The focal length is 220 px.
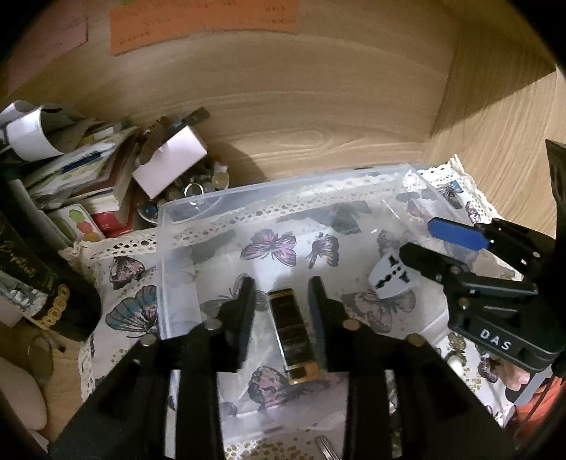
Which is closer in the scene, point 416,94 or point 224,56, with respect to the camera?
point 224,56

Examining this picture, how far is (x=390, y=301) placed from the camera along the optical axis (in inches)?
7.18

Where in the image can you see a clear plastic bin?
(283, 183)

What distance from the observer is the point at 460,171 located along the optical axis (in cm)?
28.9

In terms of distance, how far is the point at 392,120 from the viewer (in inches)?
12.00

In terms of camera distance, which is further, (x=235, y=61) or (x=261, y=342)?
(x=235, y=61)

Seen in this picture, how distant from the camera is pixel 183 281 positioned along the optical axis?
184 millimetres

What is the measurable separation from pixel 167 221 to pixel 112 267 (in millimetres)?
99

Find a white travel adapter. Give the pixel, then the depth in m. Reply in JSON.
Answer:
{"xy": [389, 277], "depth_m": 0.165}

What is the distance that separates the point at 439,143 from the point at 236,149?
1.289 ft

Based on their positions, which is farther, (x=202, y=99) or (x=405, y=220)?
(x=405, y=220)

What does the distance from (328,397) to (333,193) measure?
22.8 cm

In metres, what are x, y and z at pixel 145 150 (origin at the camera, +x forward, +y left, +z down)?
(0.147, 0.114, -0.065)

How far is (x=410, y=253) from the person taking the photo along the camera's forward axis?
13.6 cm

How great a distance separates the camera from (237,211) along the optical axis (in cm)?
21.5

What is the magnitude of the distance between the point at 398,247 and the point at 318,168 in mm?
177

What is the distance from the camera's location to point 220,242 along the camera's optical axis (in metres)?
0.216

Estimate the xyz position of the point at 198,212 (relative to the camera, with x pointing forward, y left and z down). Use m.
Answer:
(0.176, 0.072, -0.013)

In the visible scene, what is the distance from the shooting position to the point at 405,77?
0.800ft
